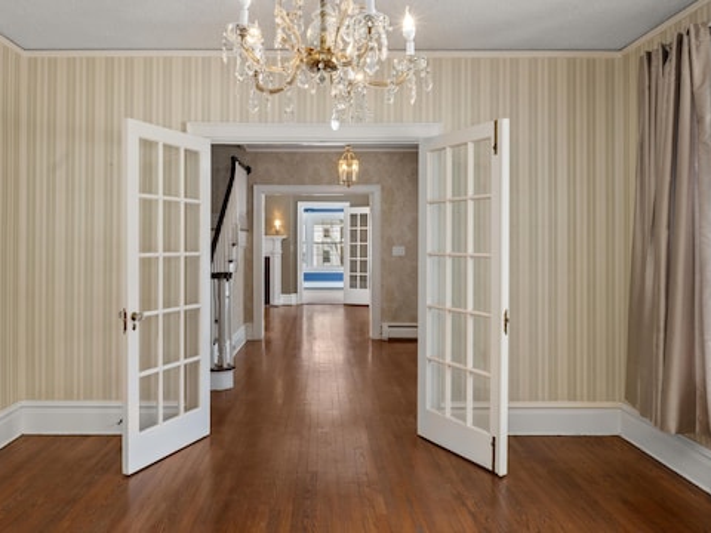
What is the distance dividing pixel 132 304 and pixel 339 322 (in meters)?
6.78

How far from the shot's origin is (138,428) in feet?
10.7

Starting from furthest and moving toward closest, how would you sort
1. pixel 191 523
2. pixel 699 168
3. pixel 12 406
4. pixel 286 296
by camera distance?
pixel 286 296 > pixel 12 406 > pixel 699 168 > pixel 191 523

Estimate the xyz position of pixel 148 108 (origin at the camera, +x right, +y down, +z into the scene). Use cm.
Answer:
(-152, -116, 394)

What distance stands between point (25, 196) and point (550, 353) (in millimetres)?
4010

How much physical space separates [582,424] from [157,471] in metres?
3.00

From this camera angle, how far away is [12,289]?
375 centimetres

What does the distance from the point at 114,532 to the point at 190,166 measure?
2.31m

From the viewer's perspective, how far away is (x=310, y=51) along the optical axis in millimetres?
2104

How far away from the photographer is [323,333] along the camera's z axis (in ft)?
28.0

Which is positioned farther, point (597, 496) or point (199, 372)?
point (199, 372)

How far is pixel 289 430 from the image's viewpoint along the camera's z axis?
4027mm

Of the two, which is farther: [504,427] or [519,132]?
[519,132]

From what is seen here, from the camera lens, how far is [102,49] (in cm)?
385

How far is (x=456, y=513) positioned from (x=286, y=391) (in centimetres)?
254

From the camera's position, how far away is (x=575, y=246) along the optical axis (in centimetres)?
413

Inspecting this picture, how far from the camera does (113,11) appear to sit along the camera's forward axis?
3259 millimetres

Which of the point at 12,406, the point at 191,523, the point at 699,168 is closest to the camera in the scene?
the point at 191,523

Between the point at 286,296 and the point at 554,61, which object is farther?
the point at 286,296

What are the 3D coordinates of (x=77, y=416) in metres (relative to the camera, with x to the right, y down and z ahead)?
(-2.04, 1.10, 3.89)

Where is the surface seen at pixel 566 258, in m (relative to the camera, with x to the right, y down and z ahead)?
(1.54, -0.06, 4.12)

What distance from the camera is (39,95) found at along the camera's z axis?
3871mm

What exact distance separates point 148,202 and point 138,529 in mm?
1904
